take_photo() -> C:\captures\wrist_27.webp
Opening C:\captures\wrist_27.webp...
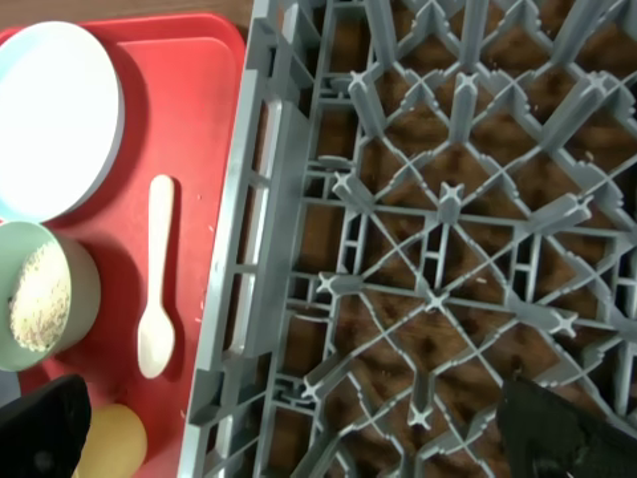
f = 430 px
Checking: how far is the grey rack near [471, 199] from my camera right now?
Around 10.9 inches
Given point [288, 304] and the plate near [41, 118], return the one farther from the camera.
The plate near [41, 118]
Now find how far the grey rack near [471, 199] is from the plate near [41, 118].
Around 15.1 inches
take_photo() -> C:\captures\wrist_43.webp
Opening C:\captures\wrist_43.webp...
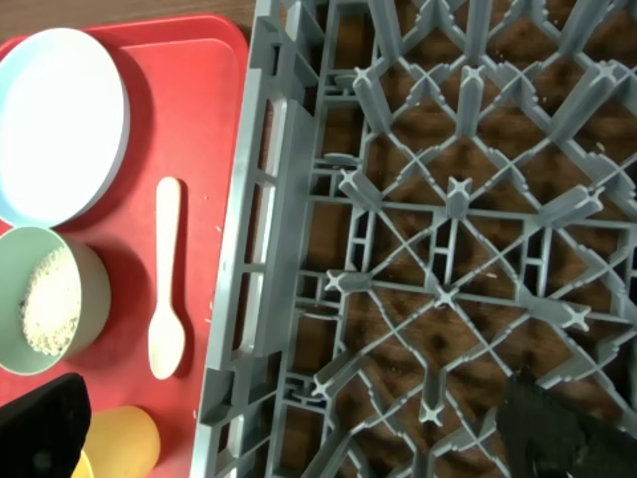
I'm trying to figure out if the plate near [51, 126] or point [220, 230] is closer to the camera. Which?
Point [220, 230]
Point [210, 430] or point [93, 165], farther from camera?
Point [93, 165]
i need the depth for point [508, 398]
Around 3.7 inches
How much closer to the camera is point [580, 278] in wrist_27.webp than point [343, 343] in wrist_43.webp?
1.6 inches
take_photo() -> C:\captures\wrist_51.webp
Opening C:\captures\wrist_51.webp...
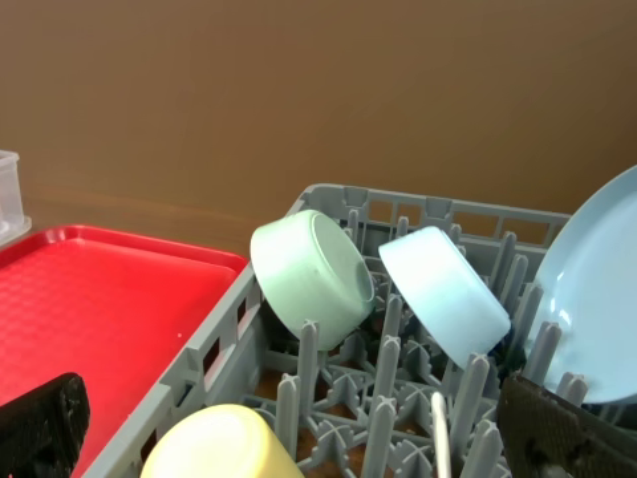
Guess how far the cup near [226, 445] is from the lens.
Around 7.2 inches
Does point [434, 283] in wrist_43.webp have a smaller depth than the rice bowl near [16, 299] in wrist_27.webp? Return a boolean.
True
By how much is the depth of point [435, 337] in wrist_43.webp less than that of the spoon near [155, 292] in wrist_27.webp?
2.0 inches
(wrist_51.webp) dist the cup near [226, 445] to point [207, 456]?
Around 0.3 inches
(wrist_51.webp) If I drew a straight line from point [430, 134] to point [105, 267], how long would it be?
Around 17.2 inches
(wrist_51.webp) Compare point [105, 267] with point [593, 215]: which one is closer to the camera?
Point [593, 215]
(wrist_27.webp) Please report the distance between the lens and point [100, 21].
Around 14.4 inches
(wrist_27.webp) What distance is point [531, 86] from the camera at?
Around 11.0 inches
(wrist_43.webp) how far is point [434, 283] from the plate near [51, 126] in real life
Around 14.6 inches
